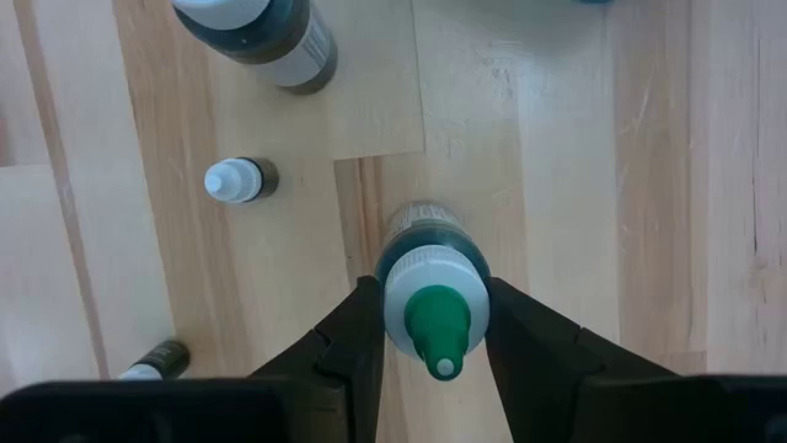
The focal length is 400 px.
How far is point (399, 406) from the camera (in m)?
0.206
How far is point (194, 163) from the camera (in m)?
0.190
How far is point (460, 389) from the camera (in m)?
0.205
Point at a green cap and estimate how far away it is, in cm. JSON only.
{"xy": [435, 311], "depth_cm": 8.9}
